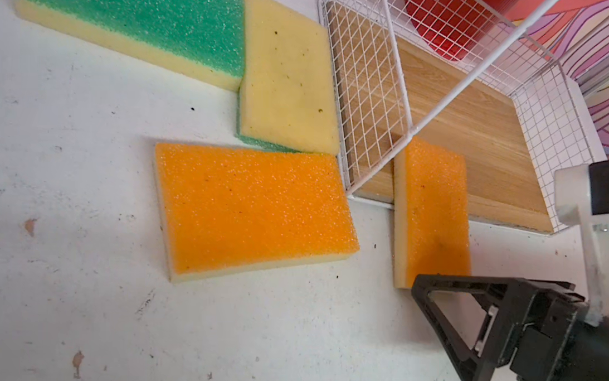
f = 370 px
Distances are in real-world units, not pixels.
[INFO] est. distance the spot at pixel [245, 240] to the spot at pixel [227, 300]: 3 centimeters
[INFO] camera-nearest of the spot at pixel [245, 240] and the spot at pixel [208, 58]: the spot at pixel [245, 240]
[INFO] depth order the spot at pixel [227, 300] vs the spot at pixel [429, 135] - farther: the spot at pixel [429, 135]
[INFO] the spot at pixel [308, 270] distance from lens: 25 centimeters
